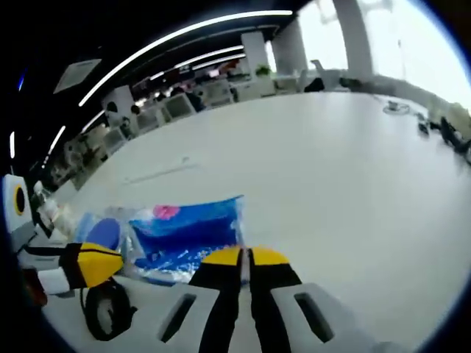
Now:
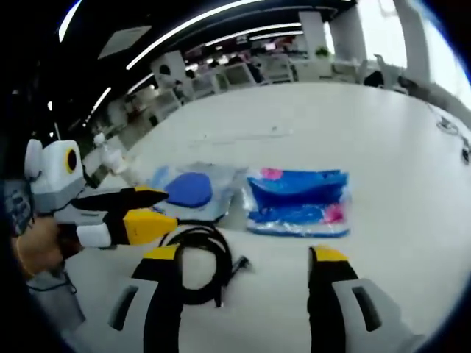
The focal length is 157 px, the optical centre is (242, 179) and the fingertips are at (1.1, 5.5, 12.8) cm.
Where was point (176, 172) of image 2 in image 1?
[96, 219]
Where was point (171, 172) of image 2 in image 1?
[93, 219]
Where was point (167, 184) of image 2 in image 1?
[89, 231]
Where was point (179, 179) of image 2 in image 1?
[97, 226]
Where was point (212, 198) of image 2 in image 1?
[118, 244]
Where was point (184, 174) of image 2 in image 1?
[102, 221]
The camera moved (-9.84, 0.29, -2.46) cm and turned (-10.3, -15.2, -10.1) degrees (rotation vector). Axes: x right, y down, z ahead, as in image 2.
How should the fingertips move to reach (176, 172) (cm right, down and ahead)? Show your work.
Match in image 1: (96, 219)
Lens distortion: too large to triangulate
Depth: about 31.3 cm
Right of the camera: about -14.2 cm
Down from the camera: about -1.5 cm
From the fingertips = (right, down, depth) - fingertips = (-14.2, -1.5, 31.3) - (1.1, 5.5, 12.8) = (-15.3, -7.0, 18.5) cm
If I closed now, would that point be between the fingertips? no
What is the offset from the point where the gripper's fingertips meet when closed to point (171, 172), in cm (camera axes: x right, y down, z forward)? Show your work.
Match in image 1: (93, 219)
Lens distortion: too large to triangulate
Depth: about 31.6 cm
Right of the camera: about -15.4 cm
Down from the camera: about -1.5 cm
From the fingertips = (right, down, depth) - fingertips = (-15.4, -1.5, 31.6) - (1.1, 5.5, 12.8) = (-16.5, -7.0, 18.8) cm
If I closed now, would that point be between the fingertips? no
